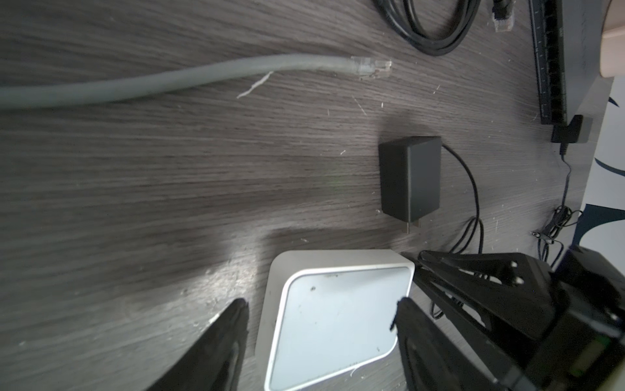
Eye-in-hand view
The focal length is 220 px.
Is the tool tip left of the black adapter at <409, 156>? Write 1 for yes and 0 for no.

1

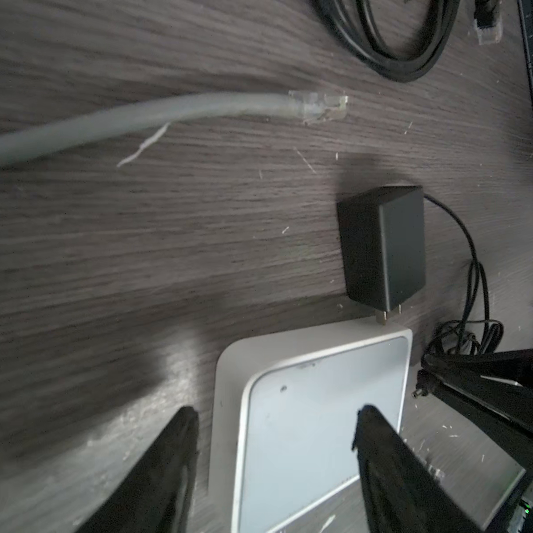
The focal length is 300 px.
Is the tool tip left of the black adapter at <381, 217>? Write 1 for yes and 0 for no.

1

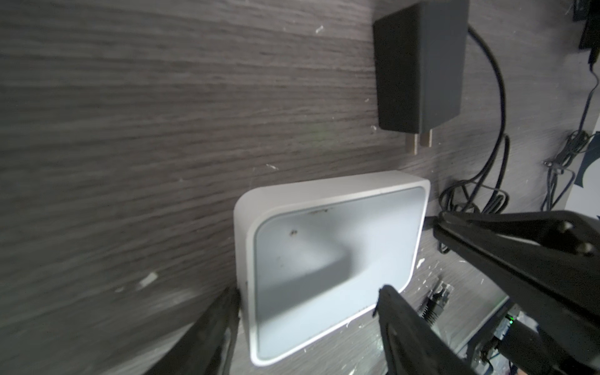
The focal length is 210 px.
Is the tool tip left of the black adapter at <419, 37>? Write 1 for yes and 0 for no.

1

